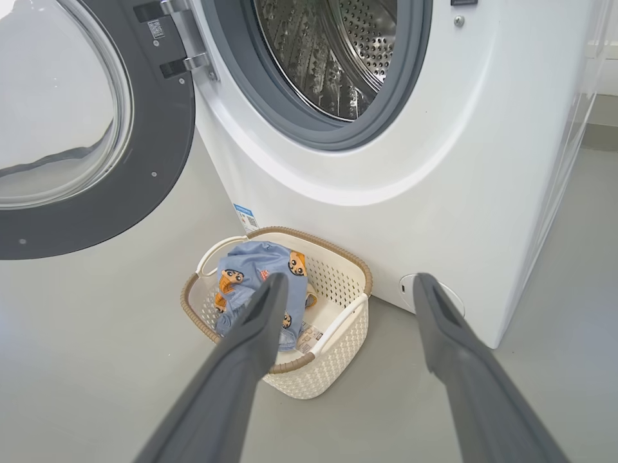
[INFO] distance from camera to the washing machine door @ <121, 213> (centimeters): 53
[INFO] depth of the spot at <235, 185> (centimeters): 66
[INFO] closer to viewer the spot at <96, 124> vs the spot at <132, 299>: spot at <96, 124>
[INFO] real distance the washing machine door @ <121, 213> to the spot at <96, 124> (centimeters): 14
